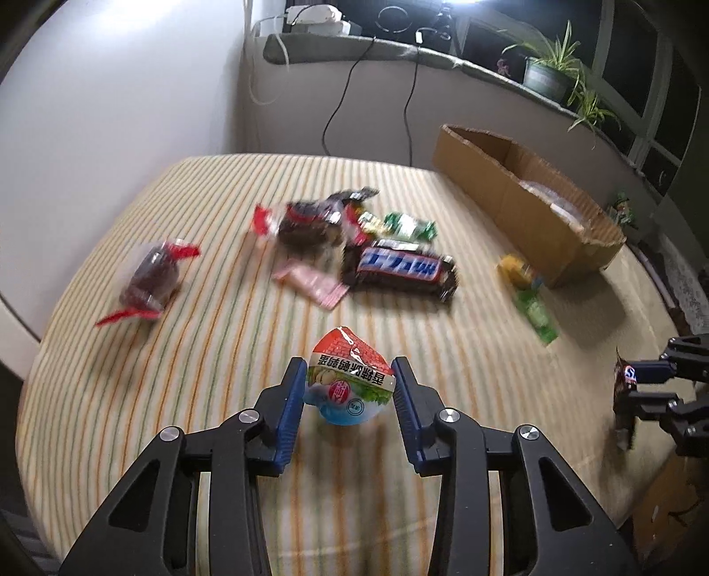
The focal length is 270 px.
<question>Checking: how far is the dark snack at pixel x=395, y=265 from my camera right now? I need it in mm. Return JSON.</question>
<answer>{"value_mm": 171}</answer>
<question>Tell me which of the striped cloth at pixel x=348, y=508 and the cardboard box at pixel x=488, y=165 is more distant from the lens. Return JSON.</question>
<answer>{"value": "cardboard box"}</answer>
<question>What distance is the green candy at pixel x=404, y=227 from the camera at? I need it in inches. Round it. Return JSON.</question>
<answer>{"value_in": 9}</answer>
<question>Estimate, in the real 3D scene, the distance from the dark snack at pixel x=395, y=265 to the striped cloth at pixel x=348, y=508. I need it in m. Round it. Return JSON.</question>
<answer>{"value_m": 0.14}</answer>
